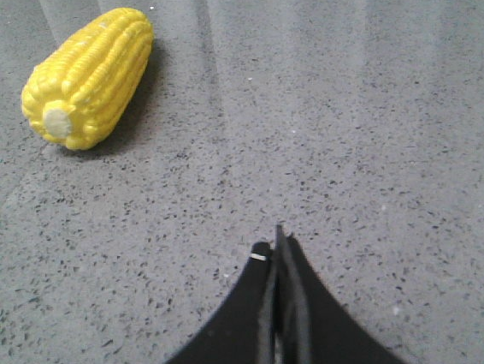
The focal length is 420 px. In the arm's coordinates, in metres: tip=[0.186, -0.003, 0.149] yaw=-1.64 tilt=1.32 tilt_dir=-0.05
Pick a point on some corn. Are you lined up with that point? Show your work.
Corn: pixel (78, 93)
Going straight down, the gripper lands at: (293, 358)
Error right in the picture ≈ -0.101 m
Error up in the picture ≈ 0.121 m
Picture right, in the arm's axes = (cos(yaw), sin(yaw)) = (cos(-1.64), sin(-1.64)) = (-0.069, -0.998)
Picture up, in the arm's axes = (-sin(yaw), cos(yaw)) = (0.998, -0.069)
Move = error right × picture right + error up × picture up = -0.101 × (-0.069, -0.998) + 0.121 × (0.998, -0.069) = (0.128, 0.092) m
Goal = tip + move = (0.186, -0.003) + (0.128, 0.092) = (0.314, 0.089) m
Distance to move = √(0.128² + 0.092²) = 0.158 m
Lined up (within 0.02 m)? 0.158 ≥ 0.02, so no
